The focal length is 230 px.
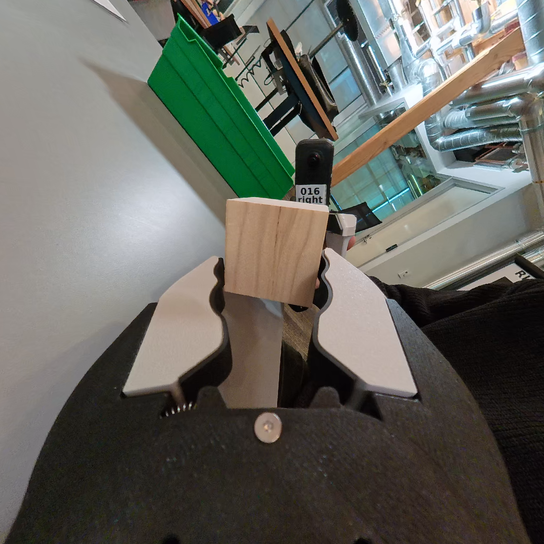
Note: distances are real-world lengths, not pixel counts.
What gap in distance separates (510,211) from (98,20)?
3667 millimetres

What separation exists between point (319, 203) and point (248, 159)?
18.4 centimetres

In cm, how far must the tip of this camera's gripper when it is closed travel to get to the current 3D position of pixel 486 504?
12.2

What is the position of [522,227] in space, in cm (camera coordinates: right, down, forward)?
(284.3, -50.6, 258.9)

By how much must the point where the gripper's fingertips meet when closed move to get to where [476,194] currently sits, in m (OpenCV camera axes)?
(2.667, -0.998, 2.836)

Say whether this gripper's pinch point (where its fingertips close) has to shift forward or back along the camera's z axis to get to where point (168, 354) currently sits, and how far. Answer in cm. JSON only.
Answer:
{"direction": "back", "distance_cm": 7.4}

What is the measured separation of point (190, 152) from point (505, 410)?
508 mm

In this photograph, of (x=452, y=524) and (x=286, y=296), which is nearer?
(x=452, y=524)

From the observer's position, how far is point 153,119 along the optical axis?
1.059ft

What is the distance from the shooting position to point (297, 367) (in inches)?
15.17

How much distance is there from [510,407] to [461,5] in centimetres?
448.2

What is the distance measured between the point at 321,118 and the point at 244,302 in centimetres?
167.2

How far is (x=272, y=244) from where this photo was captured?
11.7cm

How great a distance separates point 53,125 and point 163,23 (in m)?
3.245

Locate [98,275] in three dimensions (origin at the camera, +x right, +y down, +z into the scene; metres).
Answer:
(-0.112, 0.002, 0.147)

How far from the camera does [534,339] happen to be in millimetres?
251

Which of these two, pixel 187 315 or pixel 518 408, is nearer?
pixel 187 315

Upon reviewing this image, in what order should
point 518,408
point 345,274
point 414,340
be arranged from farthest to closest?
point 518,408 > point 345,274 > point 414,340

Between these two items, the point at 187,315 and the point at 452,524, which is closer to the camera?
the point at 452,524

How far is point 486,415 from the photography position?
224 millimetres

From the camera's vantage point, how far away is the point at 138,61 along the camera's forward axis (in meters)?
0.391

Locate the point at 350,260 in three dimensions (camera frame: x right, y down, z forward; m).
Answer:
(1.292, -0.184, 3.751)

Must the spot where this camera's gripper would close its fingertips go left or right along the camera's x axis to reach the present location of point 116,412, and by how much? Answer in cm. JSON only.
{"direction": "left", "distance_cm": 3.8}

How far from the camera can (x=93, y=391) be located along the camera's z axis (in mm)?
61

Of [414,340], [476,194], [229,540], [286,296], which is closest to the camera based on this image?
[229,540]

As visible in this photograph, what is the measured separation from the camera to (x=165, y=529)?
0.124 ft

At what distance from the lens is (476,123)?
264.0cm
